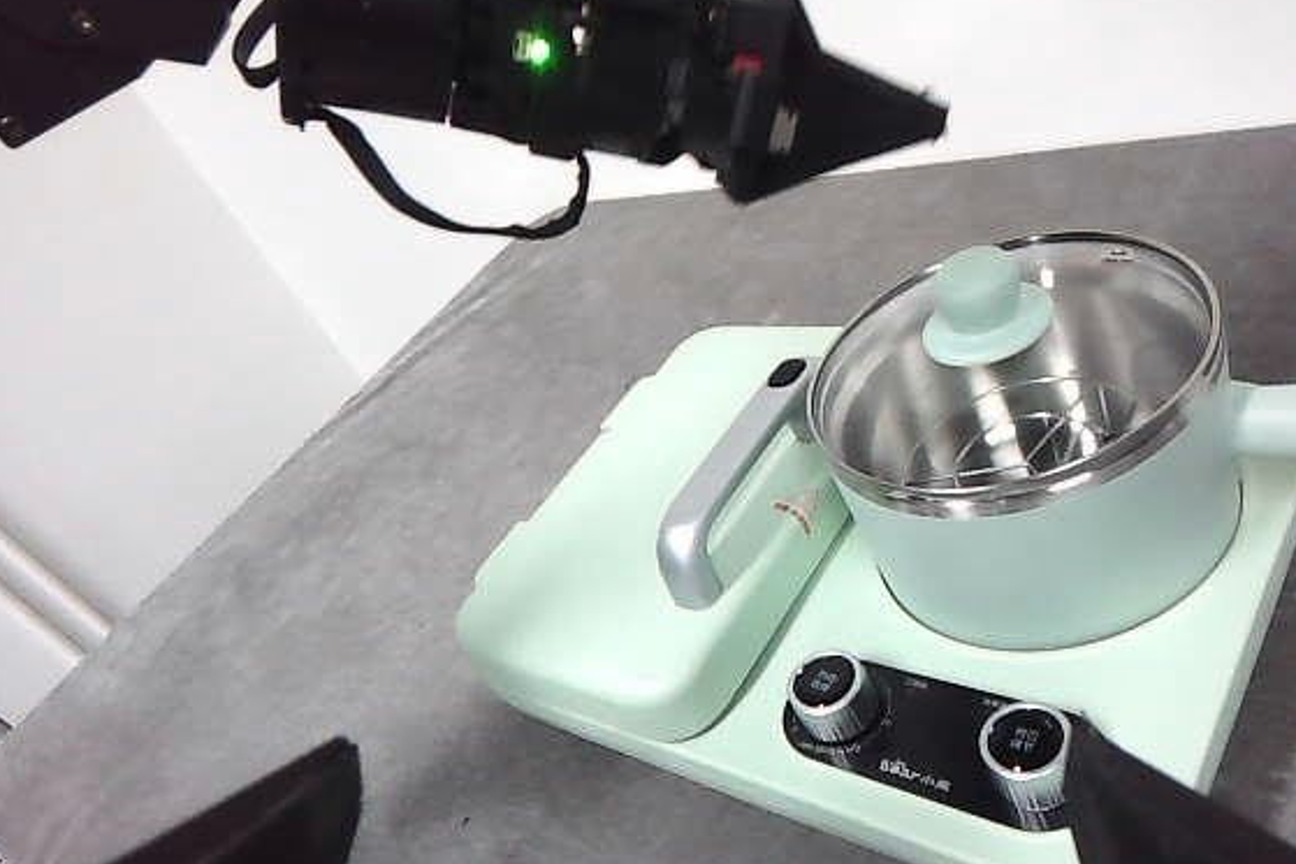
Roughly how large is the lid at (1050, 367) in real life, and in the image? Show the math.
Real span ≈ 15.5 cm
Opposite edges: (809, 414), (1219, 336)
Span in the image = √((1219 - 809)² + (414 - 336)²) = 417 px
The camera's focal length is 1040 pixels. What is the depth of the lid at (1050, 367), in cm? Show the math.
Depth = focal length × real span / span in the image = 1040 × 15.5 / 417 = 38.7 cm
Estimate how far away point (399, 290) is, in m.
1.43
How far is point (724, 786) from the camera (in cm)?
45.5
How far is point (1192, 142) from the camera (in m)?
0.72
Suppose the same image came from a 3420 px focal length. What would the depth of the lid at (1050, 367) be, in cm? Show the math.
Depth = focal length × real span / span in the image = 3420 × 15.5 / 417 = 127.1 cm
